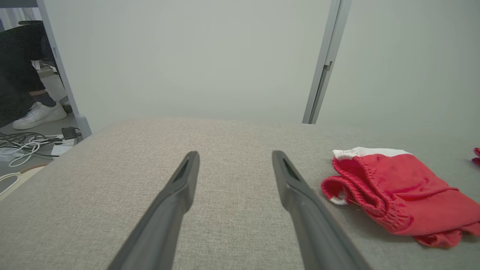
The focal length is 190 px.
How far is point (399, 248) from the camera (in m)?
0.193
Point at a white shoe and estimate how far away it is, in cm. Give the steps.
Pixel: (39, 114)
Endpoints: (34, 103), (41, 124)
Apparent span = sqrt((41 - 34)**2 + (124 - 103)**2) = 22 px
Actual span ~ 13.8 cm
Depth = focal length * actual span / apparent span = 190 * 13.8 / 22 = 119.2 cm
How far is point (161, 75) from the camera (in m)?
0.681
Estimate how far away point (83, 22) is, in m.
0.588
